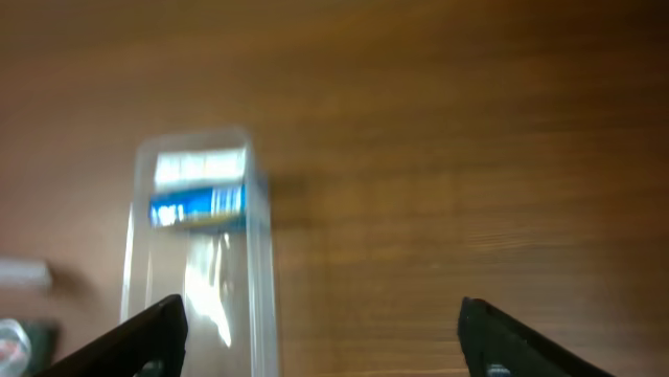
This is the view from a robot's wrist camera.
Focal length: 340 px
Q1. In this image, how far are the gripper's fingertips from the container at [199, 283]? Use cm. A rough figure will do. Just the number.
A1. 38

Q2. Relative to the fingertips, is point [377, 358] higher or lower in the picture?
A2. Lower.

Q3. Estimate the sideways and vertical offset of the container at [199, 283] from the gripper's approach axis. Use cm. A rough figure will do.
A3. 17 to the left; 22 down

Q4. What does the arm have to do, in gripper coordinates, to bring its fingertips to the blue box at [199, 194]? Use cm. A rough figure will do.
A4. 15 to the left; 9 down; 27 forward

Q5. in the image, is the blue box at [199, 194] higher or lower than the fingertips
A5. Higher.

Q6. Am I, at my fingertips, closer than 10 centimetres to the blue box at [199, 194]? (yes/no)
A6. No.

